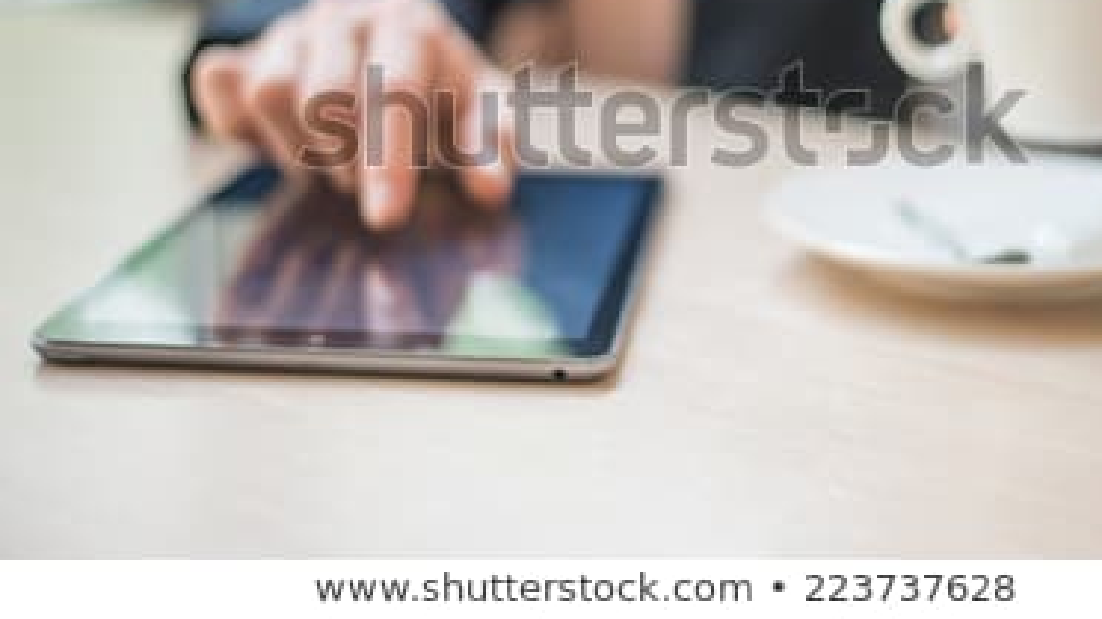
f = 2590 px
<question>Estimate the distance that separates the white saucer seen at (999, 217) and the metal spoon seen at (952, 238).
(a) 5.9 cm
(b) 1.9 cm
(c) 3.4 cm</question>
<answer>c</answer>
<question>How far back from the lens is the metal spoon?
(a) 84.3 cm
(b) 42.6 cm</question>
<answer>a</answer>
